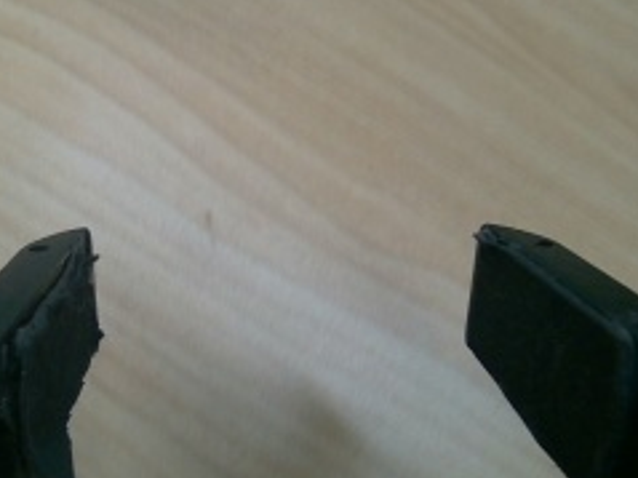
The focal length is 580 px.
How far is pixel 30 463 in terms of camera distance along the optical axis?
64 millimetres

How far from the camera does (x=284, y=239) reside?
0.496 feet

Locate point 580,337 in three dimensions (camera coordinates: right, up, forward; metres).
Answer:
(0.032, -0.012, 0.079)

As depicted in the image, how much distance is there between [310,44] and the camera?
0.607 feet

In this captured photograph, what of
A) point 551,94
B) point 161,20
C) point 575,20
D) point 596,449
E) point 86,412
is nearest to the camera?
point 596,449

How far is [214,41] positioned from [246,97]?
23 millimetres

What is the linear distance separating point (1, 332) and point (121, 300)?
0.070 meters

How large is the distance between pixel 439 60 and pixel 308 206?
7.7cm

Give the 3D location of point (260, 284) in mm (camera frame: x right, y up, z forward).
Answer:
(-15, -11, 144)

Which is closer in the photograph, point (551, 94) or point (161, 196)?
point (161, 196)

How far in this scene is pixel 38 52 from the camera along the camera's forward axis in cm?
15.4

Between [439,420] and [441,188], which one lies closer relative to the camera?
[439,420]

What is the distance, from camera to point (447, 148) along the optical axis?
18.1cm

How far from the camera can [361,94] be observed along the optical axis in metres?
0.181

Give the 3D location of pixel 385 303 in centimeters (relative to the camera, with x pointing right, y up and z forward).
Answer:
(1.6, -1.6, 15.1)

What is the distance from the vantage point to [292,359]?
13.8 centimetres

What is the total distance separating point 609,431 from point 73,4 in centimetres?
17.0

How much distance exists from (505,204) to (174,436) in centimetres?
11.4

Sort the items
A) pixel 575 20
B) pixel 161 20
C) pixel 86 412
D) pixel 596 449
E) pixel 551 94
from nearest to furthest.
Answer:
pixel 596 449 → pixel 86 412 → pixel 161 20 → pixel 551 94 → pixel 575 20

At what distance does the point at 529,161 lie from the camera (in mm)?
188

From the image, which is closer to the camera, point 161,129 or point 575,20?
point 161,129

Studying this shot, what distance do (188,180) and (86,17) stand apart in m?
0.064

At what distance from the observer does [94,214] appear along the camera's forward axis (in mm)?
138
